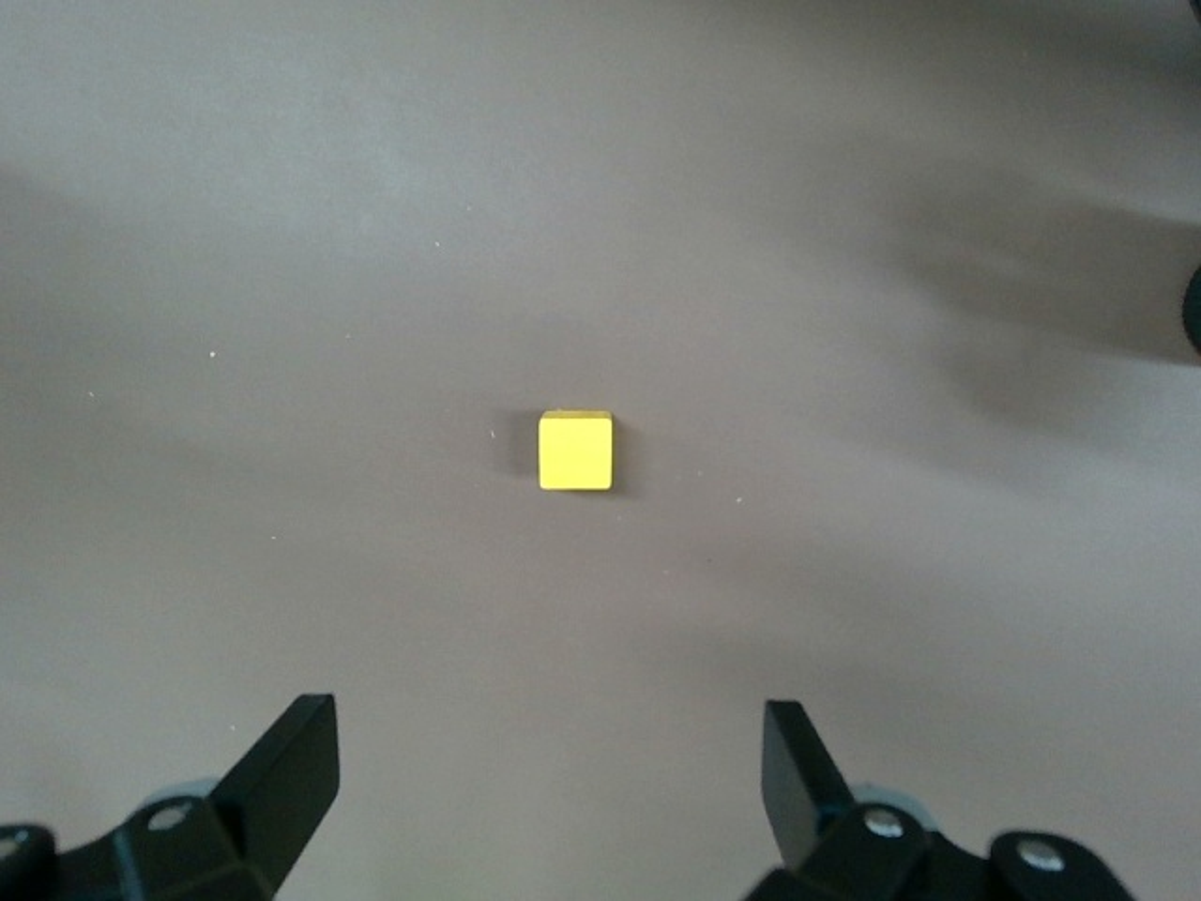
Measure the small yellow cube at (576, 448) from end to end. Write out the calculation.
Physical span ≈ 5.3 cm
Endpoints: (576, 412), (576, 488)
Apparent span = 488 − 412 = 76 px
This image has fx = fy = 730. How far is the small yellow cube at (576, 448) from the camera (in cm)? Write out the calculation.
Distance from the camera = focal length × physical span / apparent span = 730 × 5.3 / 76 = 50.9 cm
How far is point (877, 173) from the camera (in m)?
0.51
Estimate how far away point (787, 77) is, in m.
0.50
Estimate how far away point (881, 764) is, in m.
0.59
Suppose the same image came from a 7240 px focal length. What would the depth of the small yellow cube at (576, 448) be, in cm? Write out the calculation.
Distance from the camera = focal length × physical span / apparent span = 7240 × 5.3 / 76 = 504.9 cm
